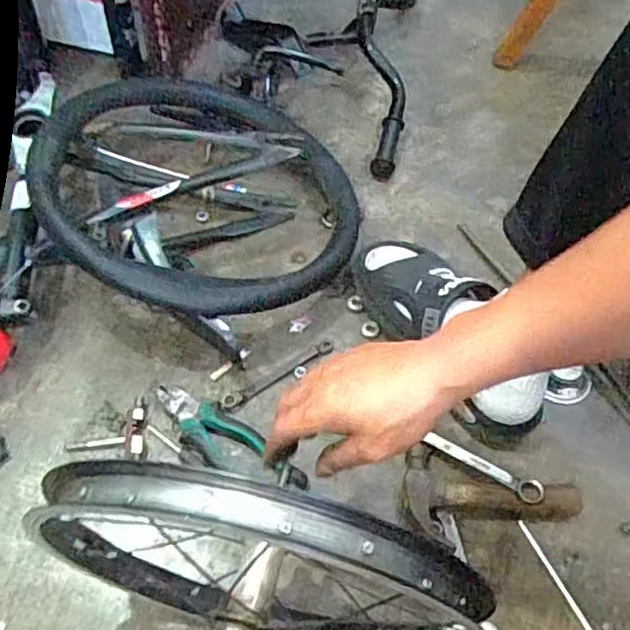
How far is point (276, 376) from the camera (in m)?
0.700
